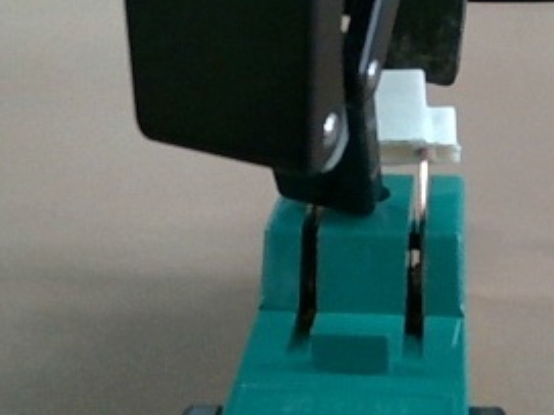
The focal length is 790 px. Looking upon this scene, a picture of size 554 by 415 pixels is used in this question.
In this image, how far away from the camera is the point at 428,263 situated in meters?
0.16

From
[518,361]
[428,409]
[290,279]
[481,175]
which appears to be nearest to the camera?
[428,409]

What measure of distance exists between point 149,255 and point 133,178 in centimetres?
5.5

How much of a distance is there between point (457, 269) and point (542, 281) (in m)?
0.07

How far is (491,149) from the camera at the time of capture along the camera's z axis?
29.8 cm

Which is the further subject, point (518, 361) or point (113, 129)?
point (113, 129)

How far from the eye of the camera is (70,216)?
0.901 feet

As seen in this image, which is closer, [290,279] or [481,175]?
[290,279]

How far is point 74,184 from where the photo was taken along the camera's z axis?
0.970ft

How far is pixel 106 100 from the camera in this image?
365 mm

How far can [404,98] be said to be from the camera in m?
0.19

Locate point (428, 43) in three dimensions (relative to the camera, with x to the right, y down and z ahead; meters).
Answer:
(0.038, -0.041, 0.196)

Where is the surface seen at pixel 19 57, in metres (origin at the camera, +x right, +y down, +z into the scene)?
(-0.129, -0.077, 0.426)

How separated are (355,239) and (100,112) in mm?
220

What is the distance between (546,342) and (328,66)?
111mm

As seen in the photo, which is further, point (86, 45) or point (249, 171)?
point (86, 45)

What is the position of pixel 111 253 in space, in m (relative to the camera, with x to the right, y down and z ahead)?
(-0.050, 0.014, 0.253)

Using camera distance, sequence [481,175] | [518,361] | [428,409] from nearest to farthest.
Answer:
1. [428,409]
2. [518,361]
3. [481,175]

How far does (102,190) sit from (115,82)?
0.363ft

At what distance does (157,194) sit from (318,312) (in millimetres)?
137

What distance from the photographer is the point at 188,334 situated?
0.702 feet

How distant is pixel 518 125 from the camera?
1.037ft

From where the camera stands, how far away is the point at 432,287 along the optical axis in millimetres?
158
